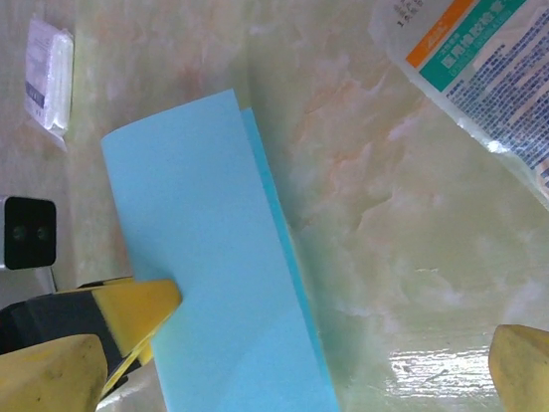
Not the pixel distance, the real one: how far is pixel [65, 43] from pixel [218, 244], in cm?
30.2 centimeters

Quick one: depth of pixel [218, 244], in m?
0.208 meters

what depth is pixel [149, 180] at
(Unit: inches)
8.7 inches

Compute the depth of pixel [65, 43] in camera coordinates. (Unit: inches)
14.9 inches

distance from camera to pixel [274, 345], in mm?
200 millimeters

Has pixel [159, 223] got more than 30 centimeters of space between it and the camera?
nope

